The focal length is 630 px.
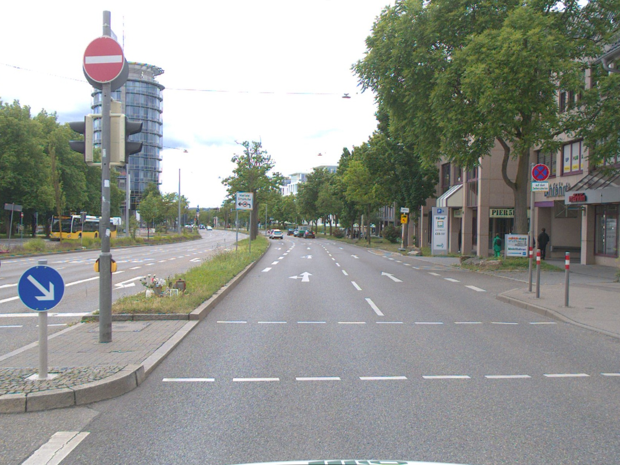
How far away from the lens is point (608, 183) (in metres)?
26.5

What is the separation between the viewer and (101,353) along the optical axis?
756 centimetres

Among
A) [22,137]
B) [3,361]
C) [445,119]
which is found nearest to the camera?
[3,361]

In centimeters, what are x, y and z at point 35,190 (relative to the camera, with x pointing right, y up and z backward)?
(-3166, 467, -7299)

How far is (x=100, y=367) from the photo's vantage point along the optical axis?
20.1 ft

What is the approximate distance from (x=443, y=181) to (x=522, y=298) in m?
35.8

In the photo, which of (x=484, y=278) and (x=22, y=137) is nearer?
(x=484, y=278)

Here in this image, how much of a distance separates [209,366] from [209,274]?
497 inches

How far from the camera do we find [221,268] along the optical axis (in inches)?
876

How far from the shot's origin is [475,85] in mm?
22466

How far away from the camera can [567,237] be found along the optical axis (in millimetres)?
37453

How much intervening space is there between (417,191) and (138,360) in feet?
132

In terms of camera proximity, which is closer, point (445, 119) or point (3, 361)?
point (3, 361)

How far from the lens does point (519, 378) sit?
260 inches

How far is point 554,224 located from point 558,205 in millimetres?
6879

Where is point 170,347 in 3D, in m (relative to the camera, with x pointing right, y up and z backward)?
(-1.77, -1.39, -7.98)

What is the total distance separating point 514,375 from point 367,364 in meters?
1.63

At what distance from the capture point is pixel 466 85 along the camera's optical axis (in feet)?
73.5

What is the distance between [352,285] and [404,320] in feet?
24.2

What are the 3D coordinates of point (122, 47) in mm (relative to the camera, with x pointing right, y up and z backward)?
(-2496, 2349, -8398)

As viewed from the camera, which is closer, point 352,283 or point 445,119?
point 352,283

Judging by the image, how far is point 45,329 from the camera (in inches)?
394

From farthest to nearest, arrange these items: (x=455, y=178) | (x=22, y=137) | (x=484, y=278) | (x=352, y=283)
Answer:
(x=22, y=137) > (x=455, y=178) > (x=484, y=278) > (x=352, y=283)
